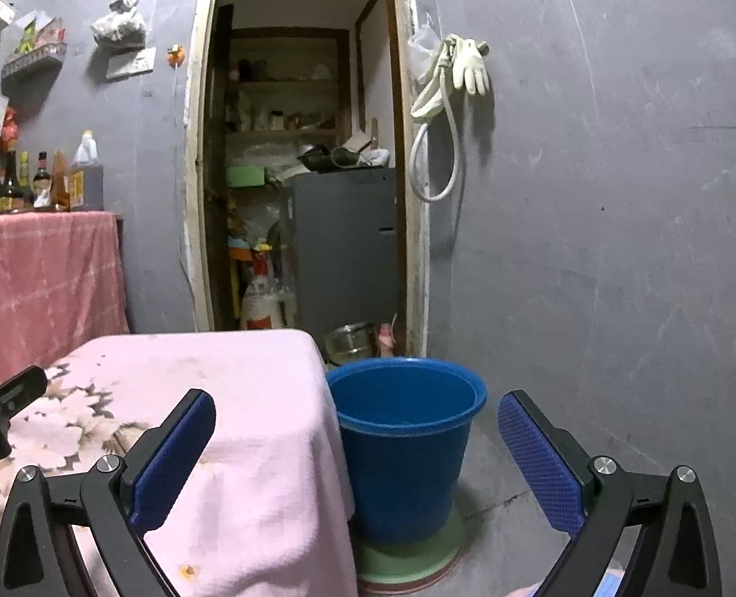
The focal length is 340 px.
Find the distance between the surface at (139, 340) and the camera. Use millimetres. Roughly is fine. Format: JSON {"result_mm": 521}
I'm trying to tell which is farther from the camera, the surface at (156, 120) or the surface at (468, 323). Format: JSON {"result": "surface at (468, 323)"}
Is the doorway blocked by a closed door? No, the doorway is open and the room behind it is visible.
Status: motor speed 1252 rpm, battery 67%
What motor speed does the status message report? The reported motor speed is 1252 rpm.
Between the green disc at (411, 560) and the surface at (261, 535), which is at greater depth? Format: JSON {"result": "green disc at (411, 560)"}
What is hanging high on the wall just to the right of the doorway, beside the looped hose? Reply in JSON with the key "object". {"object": "glove"}
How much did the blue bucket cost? Can't tell from the photo.
